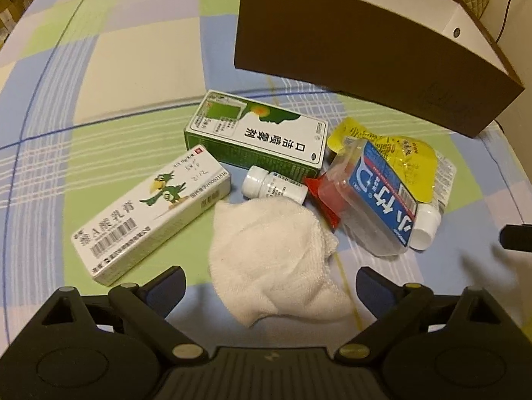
Input: Give me the depth of the checked tablecloth near (126,72). (Unit: mm) Roughly is fine.
Output: 272 mm
Input: Whats the length of the green-and-white box near (256,137)
(Unit: mm) Roughly is fine.
Output: 114 mm
Input: Looking at this photo, is the white parrot-print box near (149,221) or the green-and-white box near (256,137) farther from where the picture was taken?
Output: the green-and-white box
